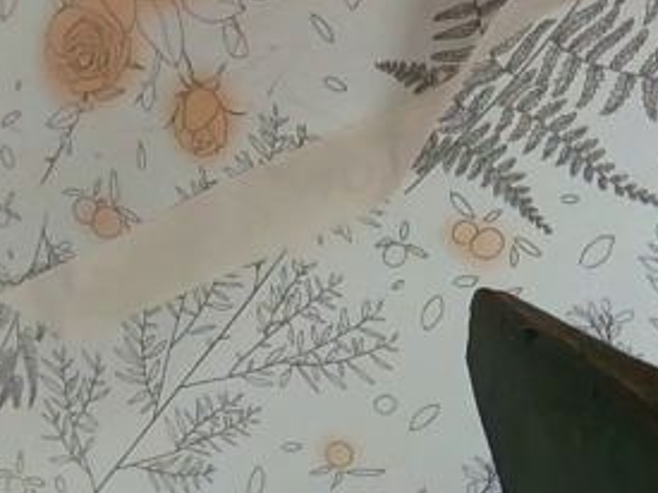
> Need depth of the surface at (x=94, y=216) from the camera. Answer in centimeters.
27.9 centimeters
> What distance separates the surface at (x=649, y=63) from the surface at (x=443, y=465)? Answer in centimeters.
12.4 centimeters
> What's the depth to the surface at (x=647, y=190)? Answer in centimeters.
24.7 centimeters
